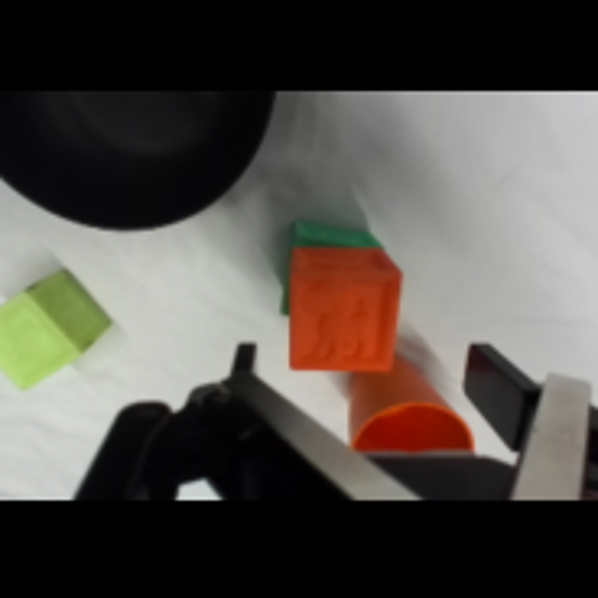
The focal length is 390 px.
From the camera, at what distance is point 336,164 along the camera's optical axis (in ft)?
0.90

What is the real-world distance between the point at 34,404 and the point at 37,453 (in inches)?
2.03

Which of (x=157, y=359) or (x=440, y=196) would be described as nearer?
(x=440, y=196)

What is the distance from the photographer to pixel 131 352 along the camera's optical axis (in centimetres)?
31.5

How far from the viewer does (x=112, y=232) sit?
28.3 cm

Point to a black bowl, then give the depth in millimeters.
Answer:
(115,151), 261 millimeters

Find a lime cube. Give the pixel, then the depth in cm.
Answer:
[40,326], 25.2 cm

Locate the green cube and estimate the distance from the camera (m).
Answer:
[326,238], 0.232 m

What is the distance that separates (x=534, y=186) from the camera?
282mm

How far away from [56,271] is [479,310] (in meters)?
0.33

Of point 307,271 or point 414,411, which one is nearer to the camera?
point 307,271

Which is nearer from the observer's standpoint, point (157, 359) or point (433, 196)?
point (433, 196)

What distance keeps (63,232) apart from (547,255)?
1.172ft

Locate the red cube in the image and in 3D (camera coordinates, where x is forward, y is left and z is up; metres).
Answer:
(342, 310), at (0.188, -0.021, -0.005)

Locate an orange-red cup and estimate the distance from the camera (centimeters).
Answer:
[407, 427], 30.1 centimeters

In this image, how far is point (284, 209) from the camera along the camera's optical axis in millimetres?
282

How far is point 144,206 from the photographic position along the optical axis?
23.3cm

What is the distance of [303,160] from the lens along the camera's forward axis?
10.70 inches

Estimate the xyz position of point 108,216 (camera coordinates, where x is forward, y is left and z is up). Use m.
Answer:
(0.222, 0.109, 0.048)

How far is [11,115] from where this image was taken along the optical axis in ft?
0.74

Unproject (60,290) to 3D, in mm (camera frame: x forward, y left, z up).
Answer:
(273, 170, 6)

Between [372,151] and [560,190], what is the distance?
13.6 centimetres
